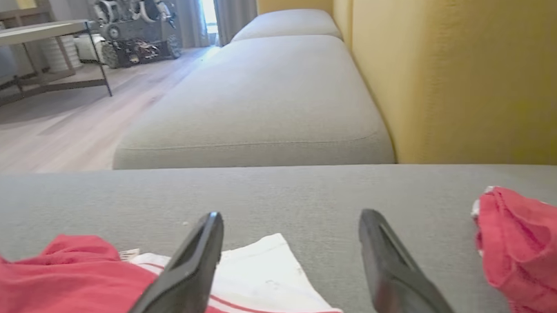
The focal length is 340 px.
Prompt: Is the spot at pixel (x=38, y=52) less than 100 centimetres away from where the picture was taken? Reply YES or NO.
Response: NO

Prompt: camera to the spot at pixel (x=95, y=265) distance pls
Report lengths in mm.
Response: Close to 197 millimetres.

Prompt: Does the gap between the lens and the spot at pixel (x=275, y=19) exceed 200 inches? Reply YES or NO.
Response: NO

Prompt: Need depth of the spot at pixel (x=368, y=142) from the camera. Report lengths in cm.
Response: Maybe 64.5 centimetres.

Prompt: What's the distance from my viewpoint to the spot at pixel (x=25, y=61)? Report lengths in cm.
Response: It's roughly 266.9 centimetres from the lens.

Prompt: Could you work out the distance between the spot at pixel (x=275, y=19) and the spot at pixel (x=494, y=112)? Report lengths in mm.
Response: Close to 1948 millimetres.

